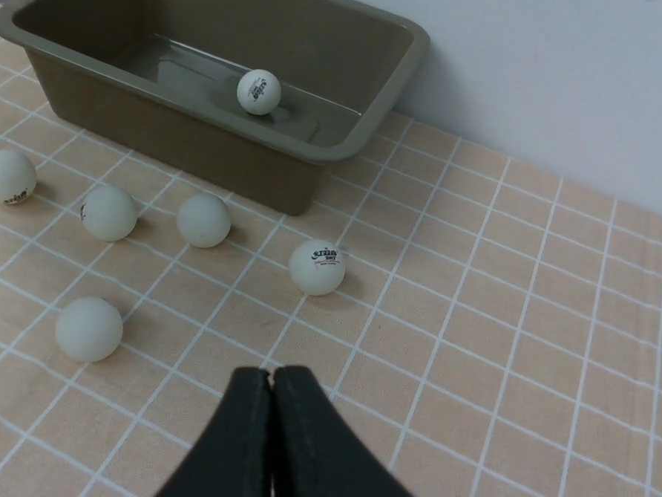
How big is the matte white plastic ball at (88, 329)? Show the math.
Actual size ≈ 3.9 cm
Edge pixels: (65, 353), (112, 306)
Apparent size = √((112 - 65)² + (353 - 306)²) = 66 px
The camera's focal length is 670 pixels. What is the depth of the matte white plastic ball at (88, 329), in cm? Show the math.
Depth = focal length · actual size / apparent size = 670 · 3.9 / 66 = 39.6 cm
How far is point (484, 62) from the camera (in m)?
0.590
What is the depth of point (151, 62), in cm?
66.2
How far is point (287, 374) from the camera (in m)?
0.111
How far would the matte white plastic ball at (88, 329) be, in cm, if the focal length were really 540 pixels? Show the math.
Depth = focal length · actual size / apparent size = 540 · 3.9 / 66 = 31.9 cm
